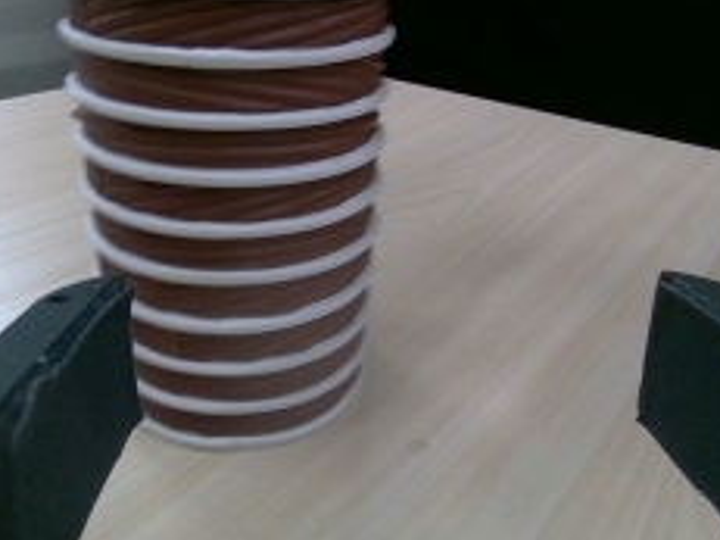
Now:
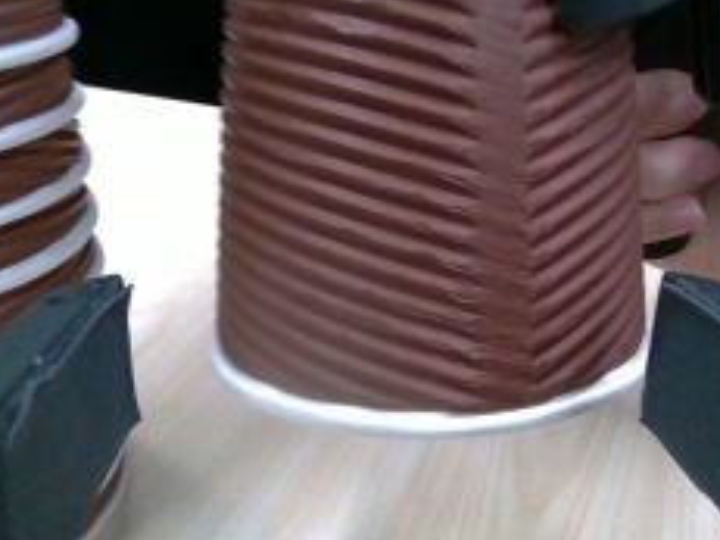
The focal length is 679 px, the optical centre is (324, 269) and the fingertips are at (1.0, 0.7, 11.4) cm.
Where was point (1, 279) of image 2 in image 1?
[328, 166]
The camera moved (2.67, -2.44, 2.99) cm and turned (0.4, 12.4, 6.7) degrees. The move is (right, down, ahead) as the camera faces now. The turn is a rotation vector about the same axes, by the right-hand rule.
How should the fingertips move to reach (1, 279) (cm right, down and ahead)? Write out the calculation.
Match in image 1: (328, 166)
Lens distortion: small
Without the rotation = (328, 166) rotated by (-0.4, -12.4, -6.7) degrees = (167, 177)
Parallax in x = 167 - 1 = 166 px
Pixels from centre = 167 - 324 = -157 px
Depth = (focal length · move right - pixels from centre · move ahead) / parallax = (679 · 2.67 - (-157) · 2.99) / 166 = (1812.93 - (-469.43)) / 166 = 2282.36 / 166 = 13.7 cm
Right of the camera = (x - centre x) · depth / focal length = (1 - 324) · 13.7 / 679 = -6.5 cm
Down from the camera = (y - centre y) · depth / focal length = (279 - 269) · 13.7 / 679 = 0.2 cm
From the fingertips = (right, down, depth) - fingertips = (-6.5, 0.2, 13.7) - (1.0, 0.7, 11.4) = (-7.5, -0.5, 2.3) cm
Would the fingertips close on that exact spot? no
